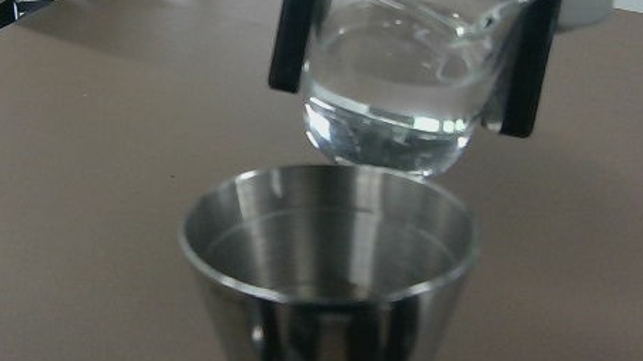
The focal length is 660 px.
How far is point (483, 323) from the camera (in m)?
0.481
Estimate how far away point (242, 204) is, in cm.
13.8
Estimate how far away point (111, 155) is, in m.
0.628
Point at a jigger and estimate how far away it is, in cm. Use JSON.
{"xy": [332, 268], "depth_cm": 14.1}
